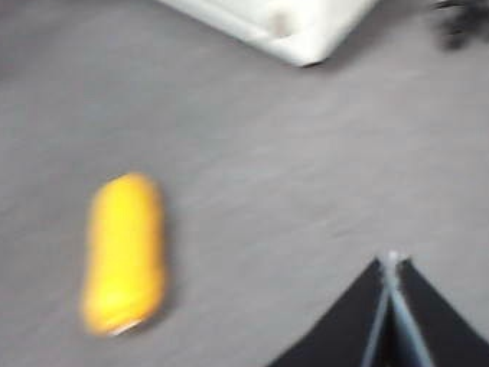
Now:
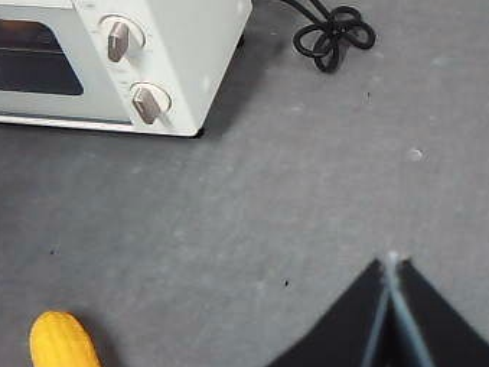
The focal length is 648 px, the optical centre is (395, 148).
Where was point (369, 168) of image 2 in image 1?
[456, 156]
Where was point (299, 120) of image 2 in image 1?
[405, 86]
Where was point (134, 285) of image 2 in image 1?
[207, 181]
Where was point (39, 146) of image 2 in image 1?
[167, 25]
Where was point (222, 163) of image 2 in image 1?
[322, 101]
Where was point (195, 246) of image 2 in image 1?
[272, 167]
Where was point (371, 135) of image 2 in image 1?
[468, 125]
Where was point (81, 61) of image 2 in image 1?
out of view
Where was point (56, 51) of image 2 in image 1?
out of view
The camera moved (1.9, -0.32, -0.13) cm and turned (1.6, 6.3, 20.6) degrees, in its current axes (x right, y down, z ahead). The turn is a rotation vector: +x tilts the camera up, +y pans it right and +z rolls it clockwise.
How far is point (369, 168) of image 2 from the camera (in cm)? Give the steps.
Same point in image 1: (456, 156)
Lens distortion: small
Corrected for the turn = (456, 156) rotated by (-1.6, -6.3, -20.6) degrees = (388, 164)
Shift in x = 388 - 369 = 19 px
Pixels from centre = 388 - 395 = -7 px
Depth = (focal length * move right - pixels from centre * move ahead) / shift = (648 * 1.9 - (-7) * (-0.13)) / 19 = (1231.2 - 0.91) / 19 = 1230.29 / 19 = 64.8 cm
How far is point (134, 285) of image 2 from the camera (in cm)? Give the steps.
Same point in image 1: (207, 181)
Lens distortion: small
Corrected for the turn = (207, 181) rotated by (-1.6, -6.3, -20.6) degrees = (156, 280)
Shift in x = 156 - 134 = 22 px
Pixels from centre = 156 - 395 = -239 px
Depth = (focal length * move right - pixels from centre * move ahead) / shift = (648 * 1.9 - (-239) * (-0.13)) / 22 = (1231.2 - 31.07) / 22 = 1200.13 / 22 = 54.6 cm
